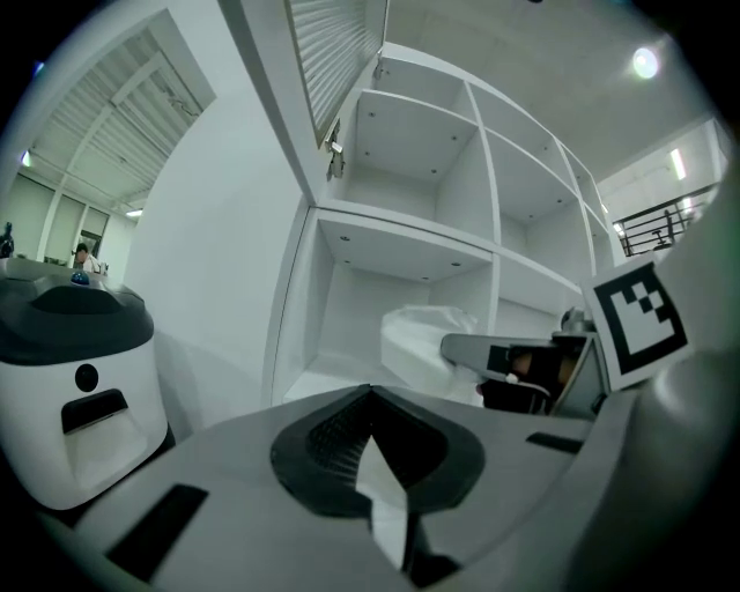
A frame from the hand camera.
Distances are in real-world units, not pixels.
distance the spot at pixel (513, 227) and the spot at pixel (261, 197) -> about 0.910 metres
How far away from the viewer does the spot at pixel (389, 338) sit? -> about 0.195 metres
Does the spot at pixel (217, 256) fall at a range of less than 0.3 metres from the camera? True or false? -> false
